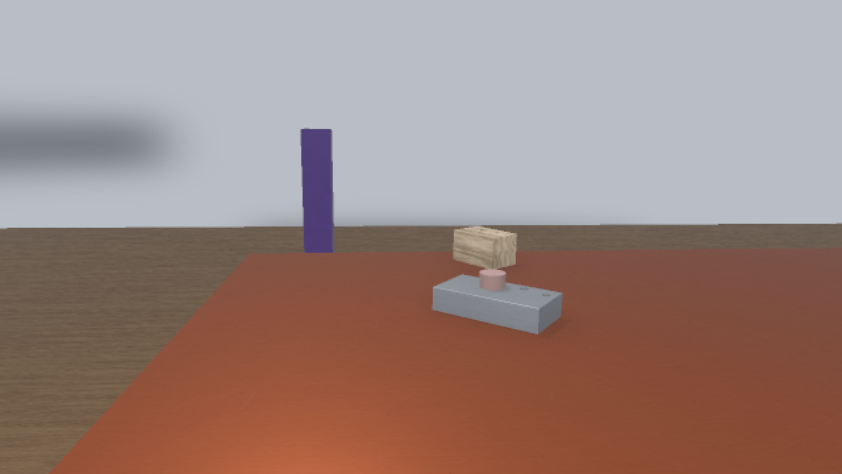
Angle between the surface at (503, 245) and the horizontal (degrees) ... 90
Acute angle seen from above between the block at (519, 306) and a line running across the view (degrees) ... 34
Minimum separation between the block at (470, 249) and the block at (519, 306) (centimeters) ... 11.9
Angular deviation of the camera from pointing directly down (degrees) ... 78
